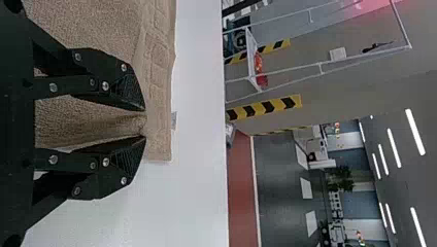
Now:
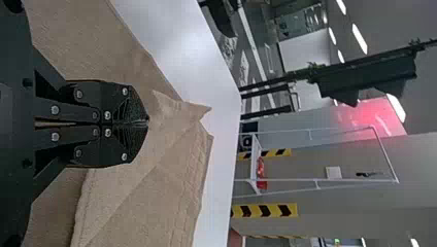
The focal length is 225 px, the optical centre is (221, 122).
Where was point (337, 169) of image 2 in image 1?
[342, 50]
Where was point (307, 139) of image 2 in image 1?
[308, 22]
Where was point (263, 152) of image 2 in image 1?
[259, 48]
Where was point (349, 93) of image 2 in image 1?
out of view
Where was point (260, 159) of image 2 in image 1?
[257, 54]
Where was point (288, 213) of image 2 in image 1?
[292, 105]
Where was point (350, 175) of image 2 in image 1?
[356, 52]
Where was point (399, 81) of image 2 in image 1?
out of view
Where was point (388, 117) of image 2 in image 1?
out of view
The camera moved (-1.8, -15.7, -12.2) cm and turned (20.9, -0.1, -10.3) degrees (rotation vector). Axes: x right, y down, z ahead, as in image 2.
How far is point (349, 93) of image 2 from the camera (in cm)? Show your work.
In image 1: out of view, so can't triangulate
Depth by eye ≈ 199.2 cm
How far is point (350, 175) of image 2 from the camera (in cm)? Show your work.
In image 1: (356, 52)
Lens distortion: small
With the camera's turn undone = (356, 52) rotated by (-20.9, 0.1, 10.3) degrees = (356, 160)
Shift in y = 160 - 175 = -15 px
Pixels from centre = 160 - 122 = 38 px
Depth = (focal length × move down - pixels from centre × move ahead) / shift = (225 × (-15.7) - 38 × (-12.2)) / (-15) = (-3532.5 - (-463.6)) / (-15) = -3068.9 / (-15) = 204.6 cm
